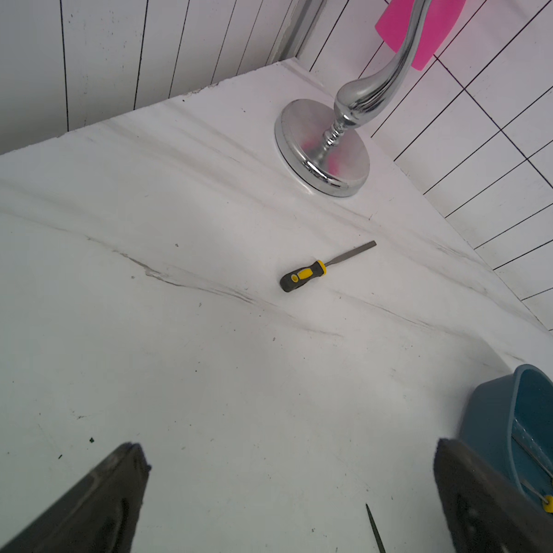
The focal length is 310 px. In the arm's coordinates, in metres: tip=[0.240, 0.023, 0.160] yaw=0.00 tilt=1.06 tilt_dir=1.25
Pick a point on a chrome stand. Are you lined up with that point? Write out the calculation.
Chrome stand: at (322, 146)
Going straight down, the gripper lands at: (167, 456)
Gap right in the picture ≈ 0.139 m
Gap up in the picture ≈ 0.340 m
Picture right, in the arm's axes = (cos(yaw), sin(yaw)) = (cos(0.00), sin(0.00)) = (1.000, 0.000)
Picture up, in the arm's axes = (-sin(yaw), cos(yaw)) = (0.000, 1.000)
Move = gap right · picture right + gap up · picture up = 0.139 · (1.000, 0.000) + 0.340 · (0.000, 1.000) = (0.139, 0.340) m
Target = tip + move = (0.240, 0.023) + (0.139, 0.340) = (0.379, 0.363) m
Distance to move = √(0.139² + 0.340²) = 0.367 m
Lined up (within 0.02 m)? 0.367 ≥ 0.02, so no
